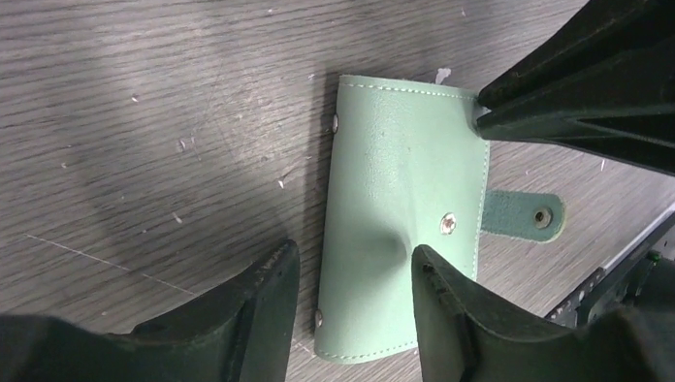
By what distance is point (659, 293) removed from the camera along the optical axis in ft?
1.12

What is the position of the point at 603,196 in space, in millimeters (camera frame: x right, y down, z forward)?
(196, 4, 297)

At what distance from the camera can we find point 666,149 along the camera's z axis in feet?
0.43

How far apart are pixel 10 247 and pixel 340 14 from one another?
4.45 inches

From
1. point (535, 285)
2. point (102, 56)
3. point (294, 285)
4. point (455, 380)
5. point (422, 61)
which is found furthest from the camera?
point (535, 285)

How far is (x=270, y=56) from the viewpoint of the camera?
12.9 centimetres

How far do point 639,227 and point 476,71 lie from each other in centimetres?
29.1

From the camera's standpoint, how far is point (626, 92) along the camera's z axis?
4.03 inches

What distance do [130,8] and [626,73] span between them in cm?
12.5

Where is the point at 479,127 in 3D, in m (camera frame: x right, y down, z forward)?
(0.055, -0.024, 0.159)

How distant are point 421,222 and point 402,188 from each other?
1.7 cm

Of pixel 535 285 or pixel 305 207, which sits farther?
pixel 535 285

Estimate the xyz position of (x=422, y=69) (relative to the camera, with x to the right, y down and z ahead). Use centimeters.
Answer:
(3.4, -4.8, 16.5)

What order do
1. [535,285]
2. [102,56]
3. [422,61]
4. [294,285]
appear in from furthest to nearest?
1. [535,285]
2. [422,61]
3. [294,285]
4. [102,56]

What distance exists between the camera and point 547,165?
240mm

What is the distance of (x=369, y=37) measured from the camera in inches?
5.79

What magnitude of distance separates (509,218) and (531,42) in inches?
3.54

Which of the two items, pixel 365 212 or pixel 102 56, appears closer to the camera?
pixel 102 56

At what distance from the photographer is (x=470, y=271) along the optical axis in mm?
180

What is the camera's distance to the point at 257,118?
132 mm

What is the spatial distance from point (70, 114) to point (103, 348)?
8.1cm

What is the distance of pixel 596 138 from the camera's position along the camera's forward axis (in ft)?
0.47

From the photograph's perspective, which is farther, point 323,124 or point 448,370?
point 323,124
